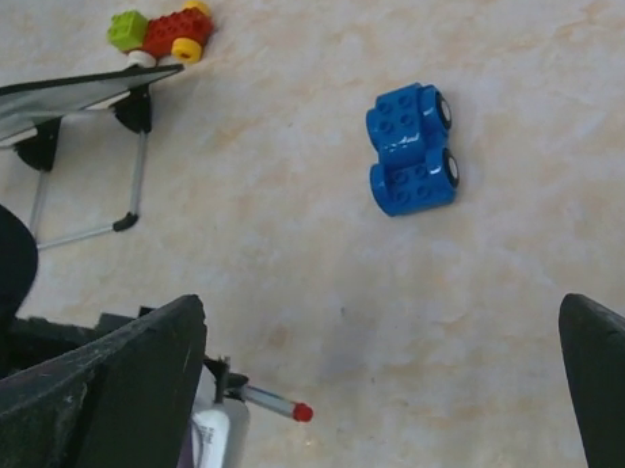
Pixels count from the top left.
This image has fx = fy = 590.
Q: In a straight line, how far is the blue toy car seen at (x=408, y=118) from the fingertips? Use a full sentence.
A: The blue toy car seen at (x=408, y=118) sits 28.1cm from the gripper's fingertips.
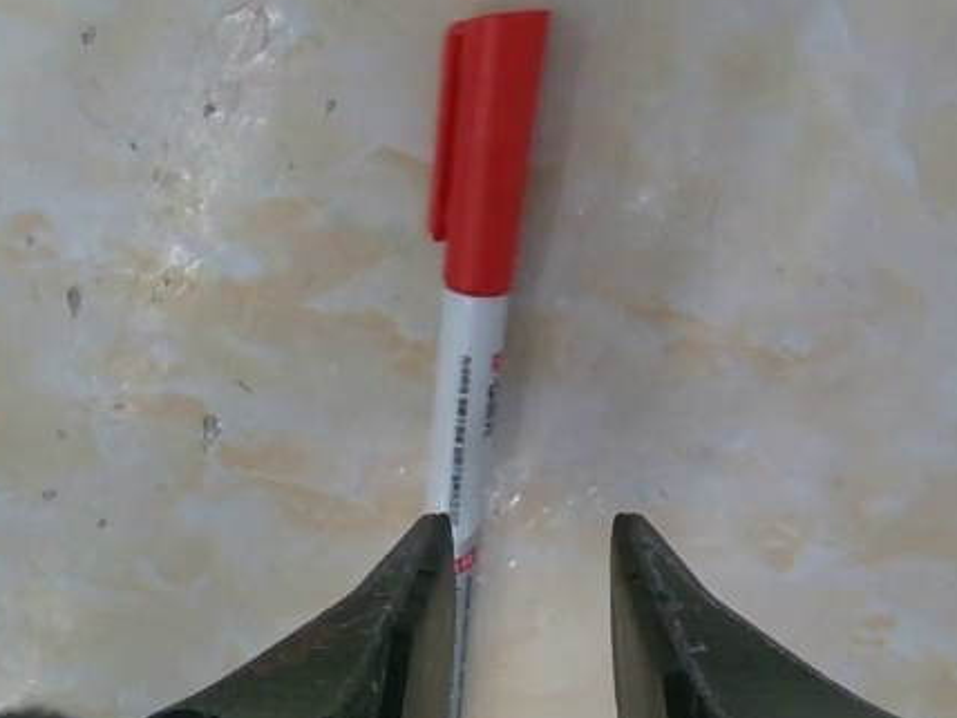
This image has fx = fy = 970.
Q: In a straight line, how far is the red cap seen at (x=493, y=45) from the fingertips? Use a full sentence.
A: The red cap seen at (x=493, y=45) sits 7.2cm from the gripper's fingertips.
